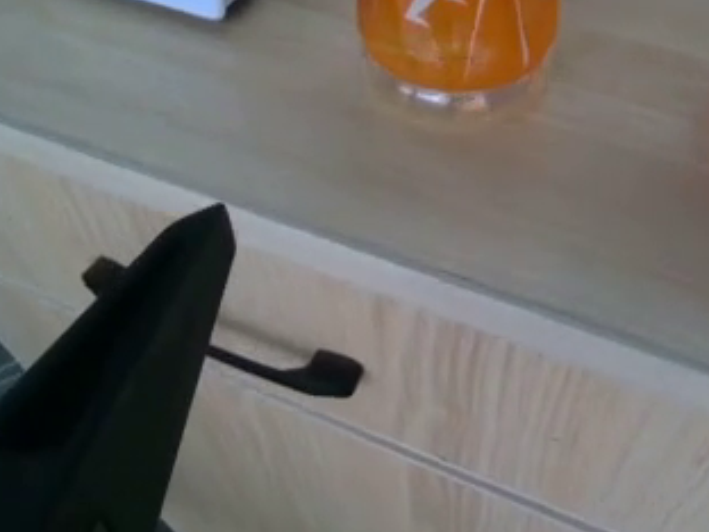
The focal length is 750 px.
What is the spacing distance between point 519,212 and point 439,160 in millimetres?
36

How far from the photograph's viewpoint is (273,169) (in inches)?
10.60

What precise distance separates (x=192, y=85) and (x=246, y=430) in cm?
23.8

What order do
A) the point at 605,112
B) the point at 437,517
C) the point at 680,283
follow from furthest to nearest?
the point at 437,517 > the point at 605,112 > the point at 680,283

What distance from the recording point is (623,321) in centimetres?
22.0

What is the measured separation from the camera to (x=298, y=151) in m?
0.27

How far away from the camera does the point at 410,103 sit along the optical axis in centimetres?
27.8

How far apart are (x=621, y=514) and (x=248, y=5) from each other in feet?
0.89

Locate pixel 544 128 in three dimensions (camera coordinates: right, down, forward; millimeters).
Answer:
(69, -50, 266)

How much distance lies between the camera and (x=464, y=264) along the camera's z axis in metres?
0.24

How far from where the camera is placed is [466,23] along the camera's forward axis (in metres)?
0.23

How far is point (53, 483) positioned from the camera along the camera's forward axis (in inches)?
3.05

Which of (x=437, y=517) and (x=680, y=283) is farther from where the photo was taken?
(x=437, y=517)

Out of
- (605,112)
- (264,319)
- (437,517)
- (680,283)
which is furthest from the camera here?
(437,517)

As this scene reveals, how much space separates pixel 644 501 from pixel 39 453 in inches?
10.50

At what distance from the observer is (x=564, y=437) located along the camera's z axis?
276mm

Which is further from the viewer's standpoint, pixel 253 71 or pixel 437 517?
pixel 437 517

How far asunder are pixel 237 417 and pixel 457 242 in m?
0.25

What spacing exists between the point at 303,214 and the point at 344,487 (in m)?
0.28

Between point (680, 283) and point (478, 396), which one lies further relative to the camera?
point (478, 396)

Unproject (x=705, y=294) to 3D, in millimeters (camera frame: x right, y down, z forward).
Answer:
(111, 10, 222)

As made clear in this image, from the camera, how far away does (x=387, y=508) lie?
47.9 centimetres

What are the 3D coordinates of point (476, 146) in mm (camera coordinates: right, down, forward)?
(43, -43, 265)
